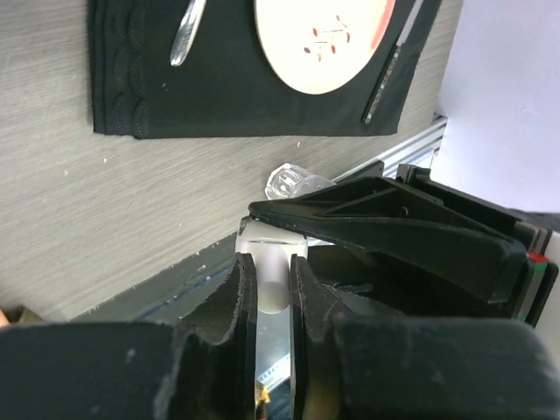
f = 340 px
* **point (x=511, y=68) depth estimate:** 582 mm
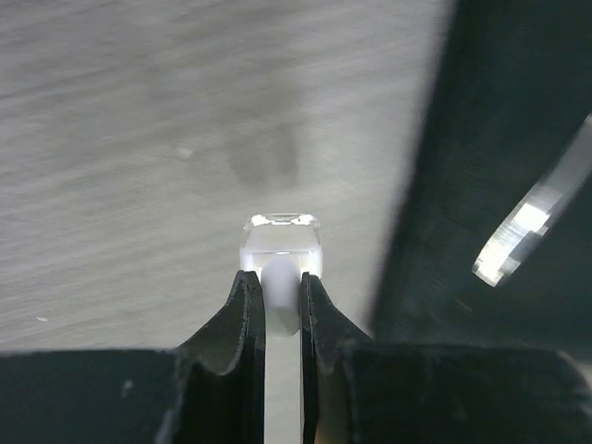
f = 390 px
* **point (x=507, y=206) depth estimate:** 231 mm
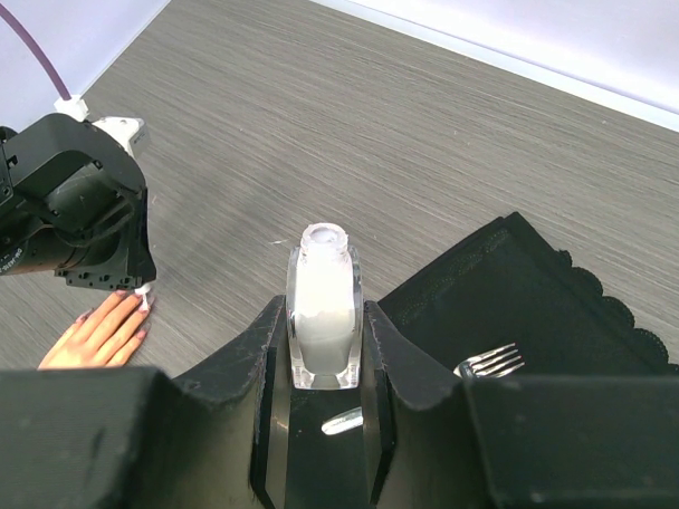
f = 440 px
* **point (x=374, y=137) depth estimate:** 530 mm
